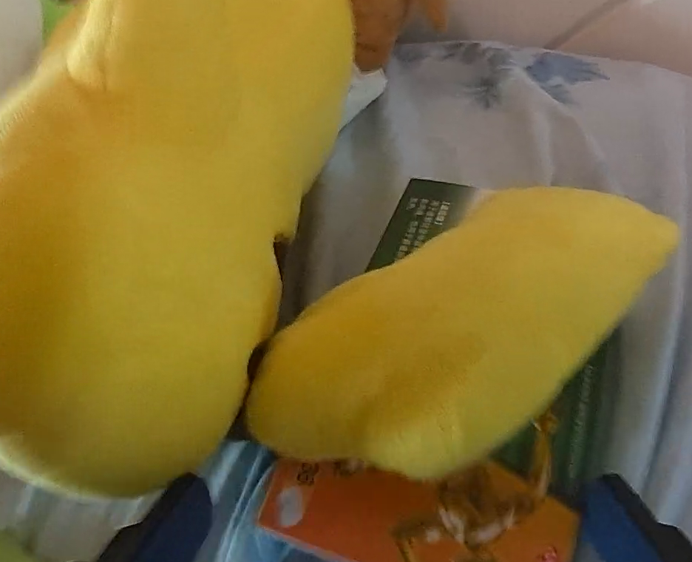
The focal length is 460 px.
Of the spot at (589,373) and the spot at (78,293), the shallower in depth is the spot at (78,293).
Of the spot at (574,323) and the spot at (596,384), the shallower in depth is the spot at (574,323).
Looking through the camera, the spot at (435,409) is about 8.9 cm away.
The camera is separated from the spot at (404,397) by 9.2 cm.
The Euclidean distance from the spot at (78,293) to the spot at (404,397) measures 7.0 cm.
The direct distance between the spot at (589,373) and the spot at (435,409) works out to 6.5 cm.
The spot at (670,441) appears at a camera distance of 10.7 cm.
